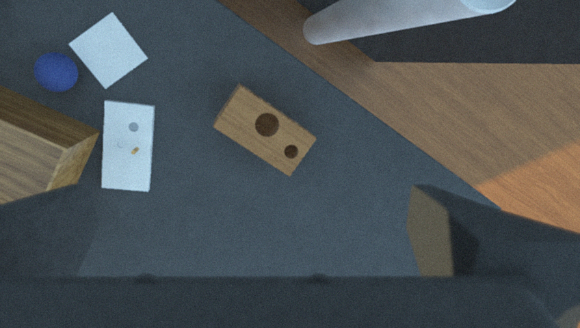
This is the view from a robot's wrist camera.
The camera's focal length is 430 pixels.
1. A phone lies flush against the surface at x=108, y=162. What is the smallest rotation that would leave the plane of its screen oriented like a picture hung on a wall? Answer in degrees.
90 deg
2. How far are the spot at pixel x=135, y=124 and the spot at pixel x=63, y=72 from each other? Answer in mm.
84 mm
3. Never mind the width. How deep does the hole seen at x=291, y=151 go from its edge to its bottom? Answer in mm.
22 mm
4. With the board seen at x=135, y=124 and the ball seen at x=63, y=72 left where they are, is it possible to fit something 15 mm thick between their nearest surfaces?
yes
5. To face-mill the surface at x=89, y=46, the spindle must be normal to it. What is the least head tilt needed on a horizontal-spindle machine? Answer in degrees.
90 deg
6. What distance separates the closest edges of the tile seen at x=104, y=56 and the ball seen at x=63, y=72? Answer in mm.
9 mm
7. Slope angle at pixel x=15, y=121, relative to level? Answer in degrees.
89 deg
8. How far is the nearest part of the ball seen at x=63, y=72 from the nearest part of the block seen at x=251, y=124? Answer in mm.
139 mm
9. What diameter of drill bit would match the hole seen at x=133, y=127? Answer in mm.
10 mm
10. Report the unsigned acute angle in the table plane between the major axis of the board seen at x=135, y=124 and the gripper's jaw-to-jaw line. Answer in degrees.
83 deg
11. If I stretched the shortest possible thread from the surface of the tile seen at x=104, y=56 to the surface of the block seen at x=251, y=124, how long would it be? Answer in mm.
90 mm
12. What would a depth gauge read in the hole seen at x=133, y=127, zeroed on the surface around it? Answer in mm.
9 mm
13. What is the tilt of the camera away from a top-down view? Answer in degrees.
16 deg
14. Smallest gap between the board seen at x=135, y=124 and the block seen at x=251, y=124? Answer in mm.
63 mm
